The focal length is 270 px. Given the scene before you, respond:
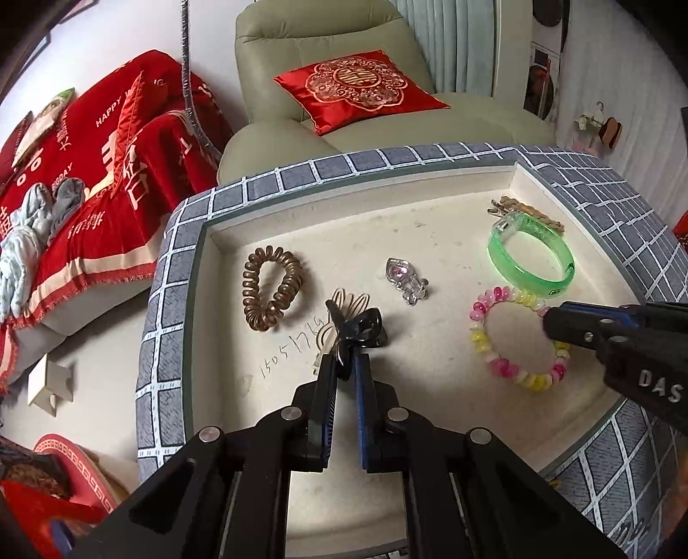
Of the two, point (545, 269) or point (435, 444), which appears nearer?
point (435, 444)

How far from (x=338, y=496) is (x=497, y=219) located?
0.23 m

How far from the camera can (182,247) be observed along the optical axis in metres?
0.21

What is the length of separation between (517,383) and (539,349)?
28 millimetres

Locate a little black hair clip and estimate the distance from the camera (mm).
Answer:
[359, 329], 129 mm

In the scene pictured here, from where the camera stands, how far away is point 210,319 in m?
0.15

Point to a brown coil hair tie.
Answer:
[271, 295]

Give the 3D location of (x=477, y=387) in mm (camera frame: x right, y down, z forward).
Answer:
(68, 49, 121)

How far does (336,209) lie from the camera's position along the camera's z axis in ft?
0.65

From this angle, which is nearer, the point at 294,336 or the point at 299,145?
the point at 294,336

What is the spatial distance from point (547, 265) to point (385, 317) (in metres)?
0.14

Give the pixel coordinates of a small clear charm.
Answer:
(406, 282)

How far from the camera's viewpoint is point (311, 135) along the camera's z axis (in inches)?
21.96

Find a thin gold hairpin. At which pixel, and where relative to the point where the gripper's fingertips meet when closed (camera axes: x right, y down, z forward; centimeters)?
[344, 303], offset (-0.1, -2.9, 2.8)

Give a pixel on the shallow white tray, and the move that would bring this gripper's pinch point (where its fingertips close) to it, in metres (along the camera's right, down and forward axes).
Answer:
(430, 181), offset (0.070, -0.129, 0.069)

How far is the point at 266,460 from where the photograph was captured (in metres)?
0.06

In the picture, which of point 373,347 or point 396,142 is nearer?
point 373,347

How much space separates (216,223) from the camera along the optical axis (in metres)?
0.18

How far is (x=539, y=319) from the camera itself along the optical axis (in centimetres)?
13.7

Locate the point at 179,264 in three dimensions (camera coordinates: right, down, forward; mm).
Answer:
(-146, -26, 197)

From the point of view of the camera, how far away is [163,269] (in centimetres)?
19.5

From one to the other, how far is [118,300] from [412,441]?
1073 millimetres
